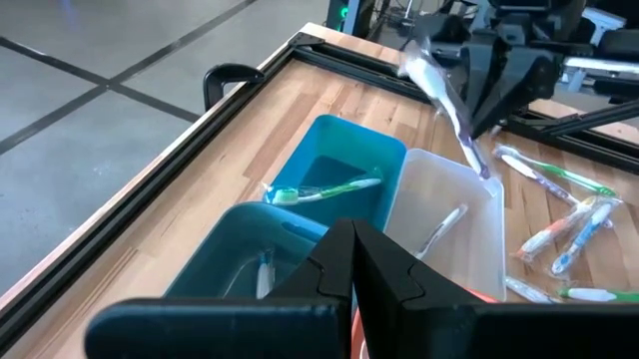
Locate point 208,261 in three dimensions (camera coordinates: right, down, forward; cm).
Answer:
(-10.2, 7.2, 28.9)

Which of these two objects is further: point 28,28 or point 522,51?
point 28,28

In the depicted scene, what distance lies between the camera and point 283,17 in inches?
110.14

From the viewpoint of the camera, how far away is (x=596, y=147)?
58.3cm

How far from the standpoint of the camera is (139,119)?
5.545 feet

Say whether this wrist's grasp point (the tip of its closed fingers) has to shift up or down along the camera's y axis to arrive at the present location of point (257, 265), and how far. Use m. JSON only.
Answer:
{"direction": "down", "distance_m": 0.069}

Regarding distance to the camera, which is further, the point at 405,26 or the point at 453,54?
the point at 405,26

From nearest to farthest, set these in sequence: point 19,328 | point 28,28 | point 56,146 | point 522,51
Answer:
1. point 522,51
2. point 19,328
3. point 56,146
4. point 28,28

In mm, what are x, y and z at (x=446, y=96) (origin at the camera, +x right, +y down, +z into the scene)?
(89, -61, 230)

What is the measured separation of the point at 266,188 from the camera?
1.095 ft

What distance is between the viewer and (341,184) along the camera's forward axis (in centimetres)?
41.0

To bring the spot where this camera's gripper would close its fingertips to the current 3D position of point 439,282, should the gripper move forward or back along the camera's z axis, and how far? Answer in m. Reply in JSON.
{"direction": "back", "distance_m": 0.045}

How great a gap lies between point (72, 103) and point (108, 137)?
1.183 ft

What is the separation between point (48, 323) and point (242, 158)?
268 millimetres

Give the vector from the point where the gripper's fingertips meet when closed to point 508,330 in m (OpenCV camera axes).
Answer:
(0.011, -0.003, -0.074)

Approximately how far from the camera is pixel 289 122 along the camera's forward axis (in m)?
0.523

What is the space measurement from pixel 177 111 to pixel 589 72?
1.857 m

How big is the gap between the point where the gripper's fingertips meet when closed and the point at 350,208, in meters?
0.312

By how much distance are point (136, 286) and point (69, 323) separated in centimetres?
5.8

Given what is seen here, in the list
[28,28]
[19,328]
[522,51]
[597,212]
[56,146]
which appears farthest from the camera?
[28,28]

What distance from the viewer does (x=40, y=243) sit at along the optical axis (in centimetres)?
116.1

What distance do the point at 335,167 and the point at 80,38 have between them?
8.247ft

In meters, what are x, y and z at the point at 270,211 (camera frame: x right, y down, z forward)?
(-0.049, 0.029, 0.311)

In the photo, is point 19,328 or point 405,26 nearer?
point 19,328

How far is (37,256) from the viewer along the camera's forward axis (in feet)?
3.700

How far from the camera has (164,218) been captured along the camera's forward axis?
14.60 inches

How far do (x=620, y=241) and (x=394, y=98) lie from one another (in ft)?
1.353
